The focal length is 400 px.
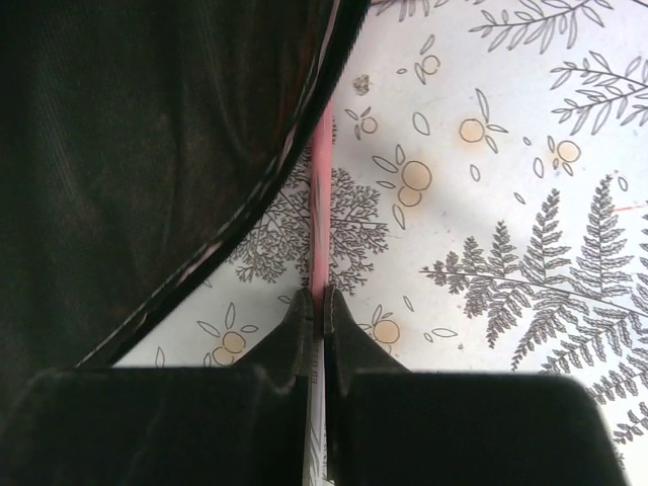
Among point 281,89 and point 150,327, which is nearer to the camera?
point 281,89

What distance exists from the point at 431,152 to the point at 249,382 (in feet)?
0.40

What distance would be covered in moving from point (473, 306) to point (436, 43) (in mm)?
94

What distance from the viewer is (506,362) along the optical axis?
0.15 m

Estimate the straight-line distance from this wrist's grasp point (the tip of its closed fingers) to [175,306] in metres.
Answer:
0.06

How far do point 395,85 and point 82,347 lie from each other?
0.16 meters

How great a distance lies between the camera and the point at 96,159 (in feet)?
0.47

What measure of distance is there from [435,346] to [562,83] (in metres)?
0.10

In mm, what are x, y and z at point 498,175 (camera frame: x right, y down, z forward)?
(61, -25, 139)

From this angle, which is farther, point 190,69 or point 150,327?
point 150,327

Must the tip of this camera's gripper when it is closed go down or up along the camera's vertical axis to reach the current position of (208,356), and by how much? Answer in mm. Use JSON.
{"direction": "down", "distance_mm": 25}

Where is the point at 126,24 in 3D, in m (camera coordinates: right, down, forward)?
(-0.068, -0.077, 0.136)

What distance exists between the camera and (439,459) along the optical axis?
30 millimetres

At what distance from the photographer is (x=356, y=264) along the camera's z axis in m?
0.15

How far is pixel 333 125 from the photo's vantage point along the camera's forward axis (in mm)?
141

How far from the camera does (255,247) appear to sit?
0.15m

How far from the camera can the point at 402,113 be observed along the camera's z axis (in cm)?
13.8

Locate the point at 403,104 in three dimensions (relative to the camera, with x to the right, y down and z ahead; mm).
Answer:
(27, -50, 138)

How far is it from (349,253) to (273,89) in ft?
0.21

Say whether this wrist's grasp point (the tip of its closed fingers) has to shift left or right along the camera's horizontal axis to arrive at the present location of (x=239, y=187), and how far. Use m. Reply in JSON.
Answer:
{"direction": "left", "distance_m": 0.029}

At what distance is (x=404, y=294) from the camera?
15.0 cm

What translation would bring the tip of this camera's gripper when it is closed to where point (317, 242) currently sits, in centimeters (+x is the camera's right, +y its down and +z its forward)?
(-0.1, -2.1, -0.5)

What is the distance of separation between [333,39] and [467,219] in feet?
0.25

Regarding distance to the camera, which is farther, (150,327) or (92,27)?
(150,327)

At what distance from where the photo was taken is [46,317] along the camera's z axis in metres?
0.16
